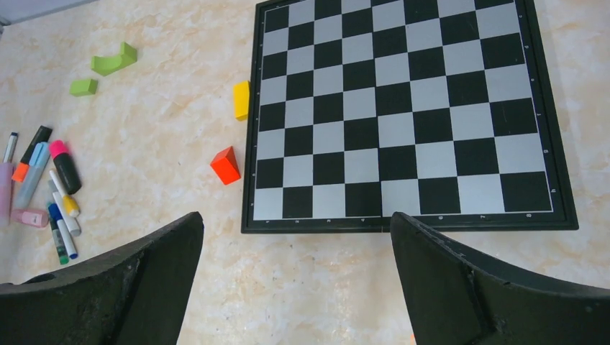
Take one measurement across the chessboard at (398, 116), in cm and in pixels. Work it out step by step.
Physical size ≈ 31.8 cm
Endpoints: (249, 116), (556, 116)
Apparent size = 556 − 249 = 307 px
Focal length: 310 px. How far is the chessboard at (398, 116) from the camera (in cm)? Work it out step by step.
Depth = focal length × physical size / apparent size = 310 × 31.8 / 307 = 32.1 cm
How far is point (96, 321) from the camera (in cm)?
7.0
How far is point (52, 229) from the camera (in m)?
0.48
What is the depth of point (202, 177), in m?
0.42
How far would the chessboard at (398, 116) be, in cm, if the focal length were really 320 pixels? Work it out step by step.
Depth = focal length × physical size / apparent size = 320 × 31.8 / 307 = 33.1 cm
